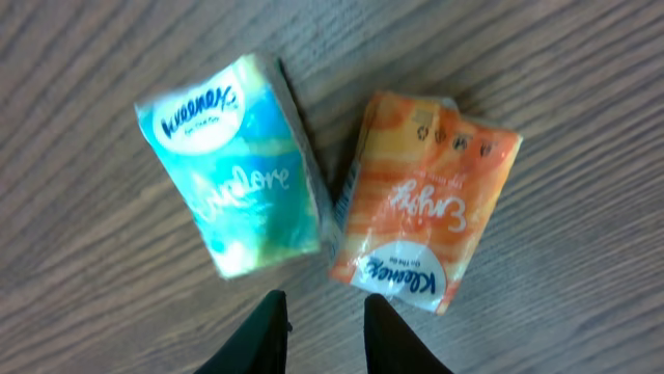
From the camera's view, is my hand to the left of the orange packet? -> Yes
Robot gripper question: is the barcode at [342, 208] more than 30 mm from the fingertips in a straight line? -> Yes
